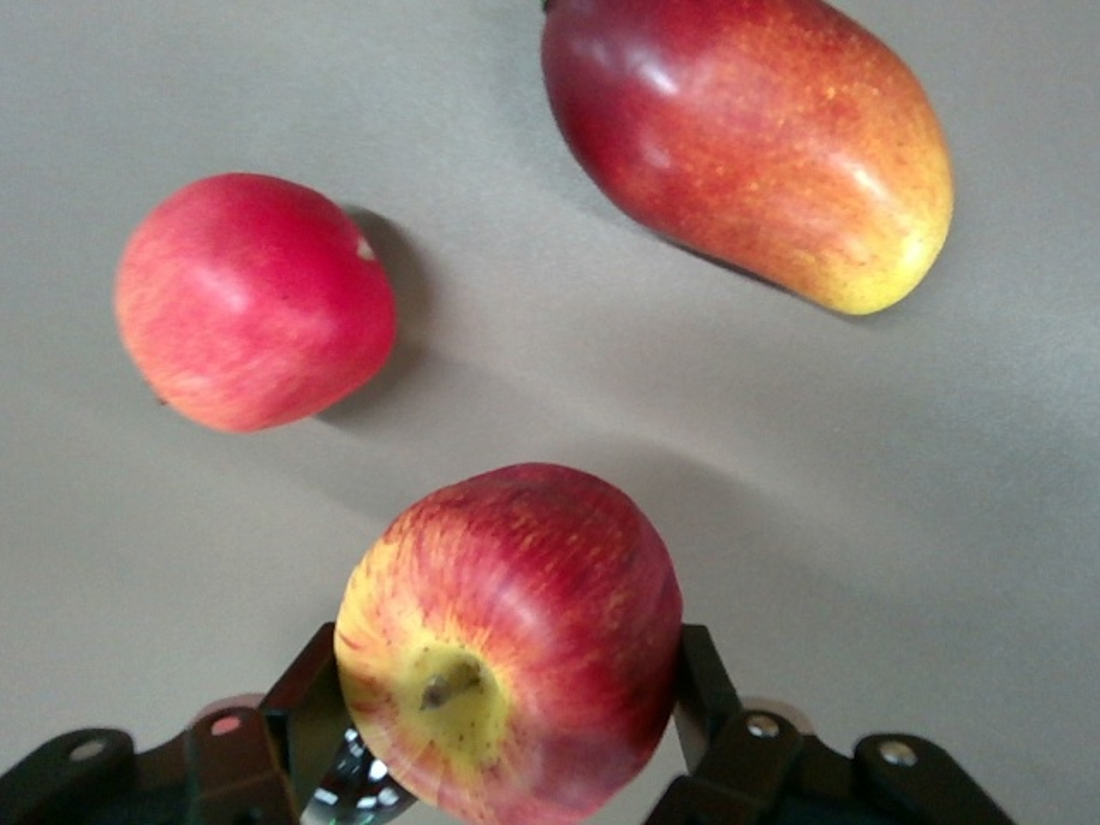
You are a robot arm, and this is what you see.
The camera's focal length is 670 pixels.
- In the real world, how wide is the plain red fruit? Give it in meters.
- 0.074 m
- Depth of the apple from the viewer? Give it in meters.
- 0.122 m
- Work out how far the mango is from the camera's viewpoint. Give it in meters.
- 0.155 m
- how far away is the mango at column 748, row 146 from the apple at column 507, row 662
Give it in meters.
- 0.126 m
